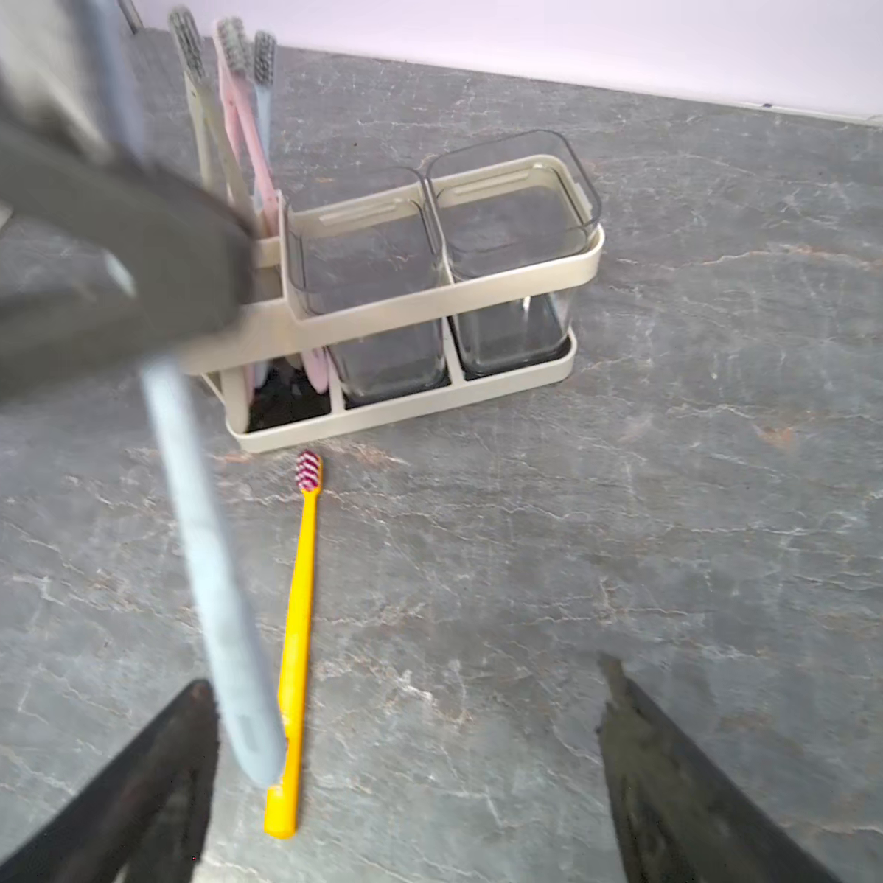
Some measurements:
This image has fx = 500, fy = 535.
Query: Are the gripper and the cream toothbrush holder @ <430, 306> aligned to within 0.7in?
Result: nope
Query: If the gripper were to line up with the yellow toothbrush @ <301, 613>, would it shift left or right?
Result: left
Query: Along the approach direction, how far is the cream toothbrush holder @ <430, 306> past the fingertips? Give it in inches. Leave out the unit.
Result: 7.3
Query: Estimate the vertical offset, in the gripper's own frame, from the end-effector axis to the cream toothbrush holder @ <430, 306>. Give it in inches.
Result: up: 1.1
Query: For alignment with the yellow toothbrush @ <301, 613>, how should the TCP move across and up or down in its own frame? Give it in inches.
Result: left: 2.3; down: 4.5
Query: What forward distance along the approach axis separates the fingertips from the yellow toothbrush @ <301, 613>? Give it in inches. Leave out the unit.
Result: 5.3
